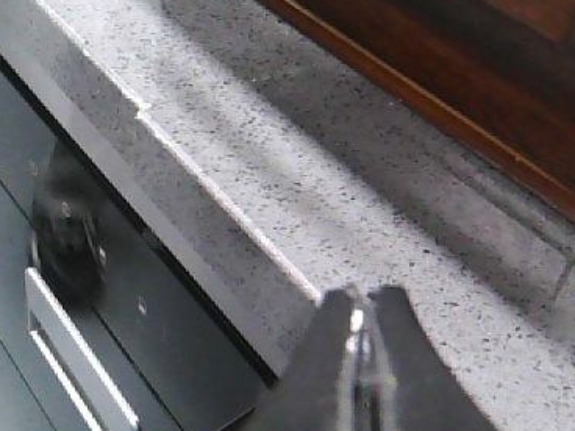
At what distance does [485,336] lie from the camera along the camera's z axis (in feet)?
0.91

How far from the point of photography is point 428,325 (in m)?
0.28

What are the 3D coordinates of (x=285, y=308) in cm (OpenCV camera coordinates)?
(-0.1, 3.5, 29.8)

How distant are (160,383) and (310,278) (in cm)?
19.3

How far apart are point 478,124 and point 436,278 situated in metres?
0.09

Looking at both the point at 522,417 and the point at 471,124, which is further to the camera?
the point at 471,124

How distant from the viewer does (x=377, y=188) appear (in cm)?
33.3

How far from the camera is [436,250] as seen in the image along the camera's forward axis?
0.31 m

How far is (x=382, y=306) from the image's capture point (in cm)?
10.4

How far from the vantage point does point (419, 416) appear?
0.260 ft

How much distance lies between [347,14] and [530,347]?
0.20 metres

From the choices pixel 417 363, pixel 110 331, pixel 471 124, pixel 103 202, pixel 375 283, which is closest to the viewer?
pixel 417 363

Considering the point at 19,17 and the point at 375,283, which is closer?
the point at 375,283

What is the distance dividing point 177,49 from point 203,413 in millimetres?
186

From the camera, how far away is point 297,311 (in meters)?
0.29

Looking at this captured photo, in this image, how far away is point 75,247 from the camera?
0.50m

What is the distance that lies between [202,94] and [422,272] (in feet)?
0.46

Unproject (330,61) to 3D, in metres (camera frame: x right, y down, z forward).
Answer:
(0.023, -0.083, 0.409)

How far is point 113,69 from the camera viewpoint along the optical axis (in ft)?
1.22

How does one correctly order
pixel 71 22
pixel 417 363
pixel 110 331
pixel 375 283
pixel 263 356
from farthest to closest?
pixel 110 331, pixel 71 22, pixel 263 356, pixel 375 283, pixel 417 363

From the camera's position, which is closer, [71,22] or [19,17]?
[71,22]

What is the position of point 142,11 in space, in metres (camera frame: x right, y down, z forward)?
(-0.078, -0.111, 0.417)
